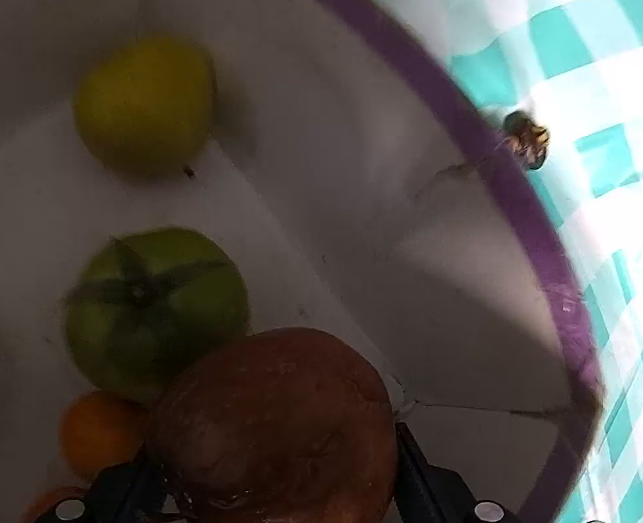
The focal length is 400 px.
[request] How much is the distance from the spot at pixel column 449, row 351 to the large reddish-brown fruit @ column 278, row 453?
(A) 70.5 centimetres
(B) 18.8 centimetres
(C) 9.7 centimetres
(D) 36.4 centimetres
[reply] C
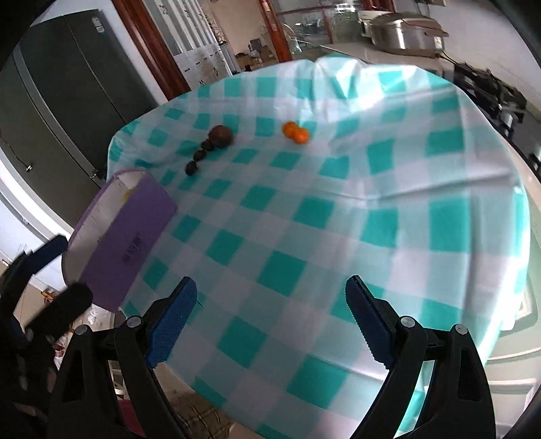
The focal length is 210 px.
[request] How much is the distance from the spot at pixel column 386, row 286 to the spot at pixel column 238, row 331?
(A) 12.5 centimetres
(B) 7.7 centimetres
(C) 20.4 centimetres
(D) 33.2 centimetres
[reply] C
